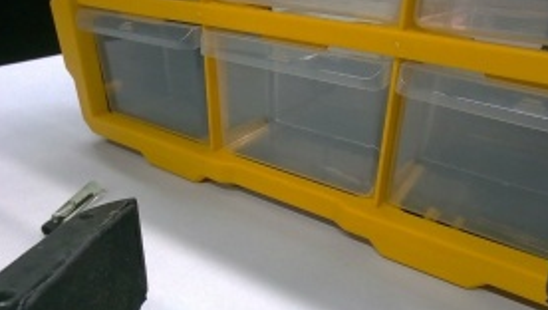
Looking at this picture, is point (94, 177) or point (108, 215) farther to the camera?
point (94, 177)

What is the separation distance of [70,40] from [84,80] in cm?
2.9

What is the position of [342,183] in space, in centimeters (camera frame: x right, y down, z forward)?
(4.1, 1.7, 25.2)

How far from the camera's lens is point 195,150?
304 mm

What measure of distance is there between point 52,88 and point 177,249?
348mm

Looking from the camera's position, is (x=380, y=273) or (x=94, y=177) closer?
(x=380, y=273)

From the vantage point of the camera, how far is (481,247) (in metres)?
0.204

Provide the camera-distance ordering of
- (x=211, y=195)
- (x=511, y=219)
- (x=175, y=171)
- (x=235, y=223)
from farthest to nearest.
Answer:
1. (x=175, y=171)
2. (x=211, y=195)
3. (x=235, y=223)
4. (x=511, y=219)

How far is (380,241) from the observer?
231mm

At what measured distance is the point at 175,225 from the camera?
0.867 ft

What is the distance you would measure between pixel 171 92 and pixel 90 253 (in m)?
0.249

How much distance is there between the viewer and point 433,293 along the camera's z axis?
208 mm

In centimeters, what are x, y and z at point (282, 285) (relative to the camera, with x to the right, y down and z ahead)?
(0.5, 6.6, 21.6)

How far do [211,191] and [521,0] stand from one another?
0.211m

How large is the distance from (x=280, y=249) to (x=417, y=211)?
3.11 inches

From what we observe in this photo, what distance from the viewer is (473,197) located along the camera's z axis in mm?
210

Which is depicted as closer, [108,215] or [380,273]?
[108,215]

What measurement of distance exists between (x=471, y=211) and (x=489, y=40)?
0.279 feet

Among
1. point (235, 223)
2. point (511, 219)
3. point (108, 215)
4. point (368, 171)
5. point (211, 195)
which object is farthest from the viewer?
point (211, 195)

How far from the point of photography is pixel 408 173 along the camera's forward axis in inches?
8.88

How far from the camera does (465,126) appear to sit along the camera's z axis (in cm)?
19.9

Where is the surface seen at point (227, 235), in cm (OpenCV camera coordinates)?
(-2.7, 4.8, 25.4)

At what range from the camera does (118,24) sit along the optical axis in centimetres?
30.1
